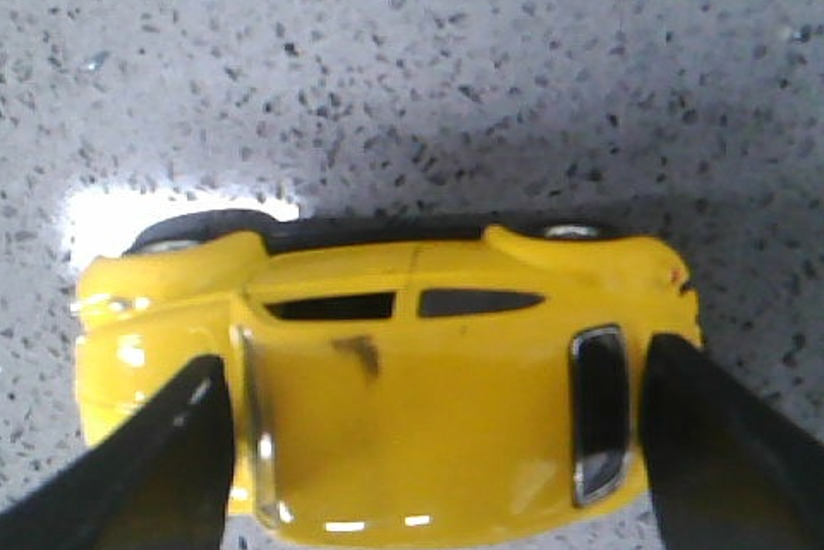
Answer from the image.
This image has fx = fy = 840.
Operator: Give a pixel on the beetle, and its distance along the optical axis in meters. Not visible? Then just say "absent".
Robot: <419, 387>, 0.11 metres
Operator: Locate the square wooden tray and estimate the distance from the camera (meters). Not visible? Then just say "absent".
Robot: absent
